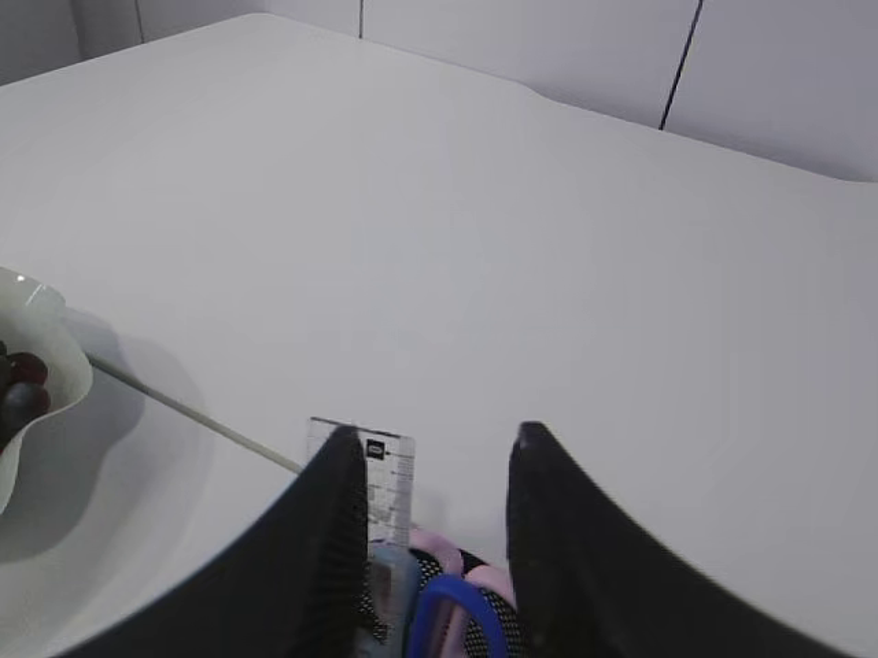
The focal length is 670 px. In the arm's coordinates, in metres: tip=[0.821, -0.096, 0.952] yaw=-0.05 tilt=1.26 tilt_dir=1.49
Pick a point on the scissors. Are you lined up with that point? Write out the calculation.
Scissors: at (447, 609)
Where the gripper would land if it went straight down: (402, 637)
Offset right in the picture ≈ 0.011 m
Offset up in the picture ≈ 0.006 m
Picture right, in the arm's axes = (cos(yaw), sin(yaw)) = (cos(-0.05), sin(-0.05)) = (0.999, -0.050)
Picture up, in the arm's axes = (-sin(yaw), cos(yaw)) = (0.050, 0.999)
Move = offset right × picture right + offset up × picture up = 0.011 × (0.999, -0.050) + 0.006 × (0.050, 0.999) = (0.011, 0.005) m
New position = tip + move = (0.821, -0.096) + (0.011, 0.005) = (0.832, -0.091) m
Length of the move = √(0.011² + 0.005²) = 0.012 m
Lined up (within 0.02 m)? 0.012 < 0.02, so yes
